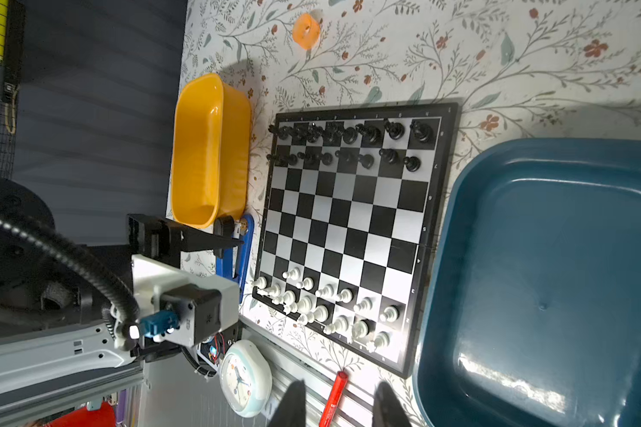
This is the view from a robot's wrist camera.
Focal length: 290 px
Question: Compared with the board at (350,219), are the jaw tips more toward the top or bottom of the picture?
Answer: bottom

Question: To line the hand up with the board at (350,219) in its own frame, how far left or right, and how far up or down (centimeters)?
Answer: 1.6 to the right / 6.4 down

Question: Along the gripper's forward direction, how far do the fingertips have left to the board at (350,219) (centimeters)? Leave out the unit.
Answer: 27.6

